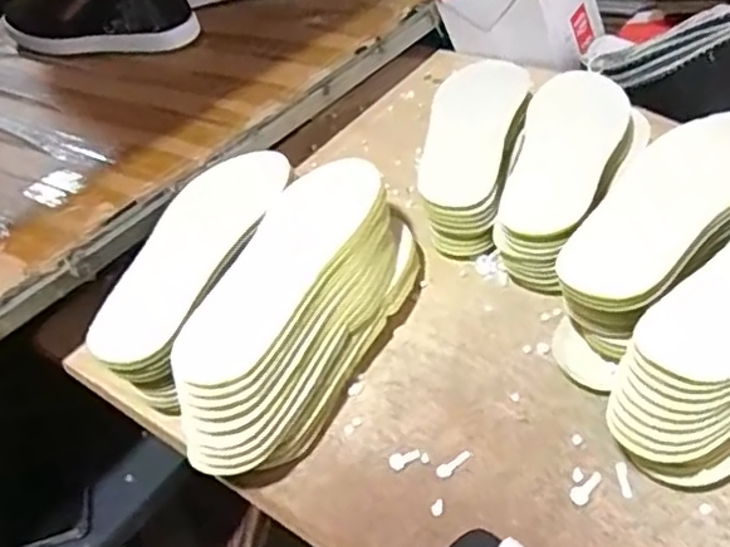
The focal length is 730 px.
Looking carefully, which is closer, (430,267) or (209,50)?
(430,267)

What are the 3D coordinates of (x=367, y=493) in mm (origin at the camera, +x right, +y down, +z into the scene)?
(2, 145, 477)

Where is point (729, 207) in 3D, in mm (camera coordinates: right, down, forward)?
(246, -44, 485)

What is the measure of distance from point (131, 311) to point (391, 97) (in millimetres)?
463

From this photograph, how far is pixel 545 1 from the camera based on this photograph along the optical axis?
0.81 m

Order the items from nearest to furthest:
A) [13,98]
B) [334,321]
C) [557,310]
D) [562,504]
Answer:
1. [562,504]
2. [334,321]
3. [557,310]
4. [13,98]

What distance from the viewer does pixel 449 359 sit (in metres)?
0.55

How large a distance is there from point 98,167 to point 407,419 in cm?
37.7

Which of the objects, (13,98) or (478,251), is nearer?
(478,251)

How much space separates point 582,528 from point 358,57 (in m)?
0.55

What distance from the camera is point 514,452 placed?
1.565 feet

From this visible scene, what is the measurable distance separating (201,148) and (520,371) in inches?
13.86

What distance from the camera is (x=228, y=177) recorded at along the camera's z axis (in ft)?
2.05

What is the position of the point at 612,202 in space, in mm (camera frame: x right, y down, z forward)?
(171, -49, 498)

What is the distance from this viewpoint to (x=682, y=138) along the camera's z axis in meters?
0.54

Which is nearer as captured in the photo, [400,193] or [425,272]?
[425,272]

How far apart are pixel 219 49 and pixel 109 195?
283 millimetres

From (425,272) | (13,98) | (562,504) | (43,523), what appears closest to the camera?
(562,504)

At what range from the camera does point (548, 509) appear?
447 mm

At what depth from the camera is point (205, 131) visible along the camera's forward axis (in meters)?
0.69

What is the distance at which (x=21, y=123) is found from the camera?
0.77 metres

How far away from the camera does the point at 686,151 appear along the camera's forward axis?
20.82 inches

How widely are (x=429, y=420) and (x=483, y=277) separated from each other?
0.15 metres
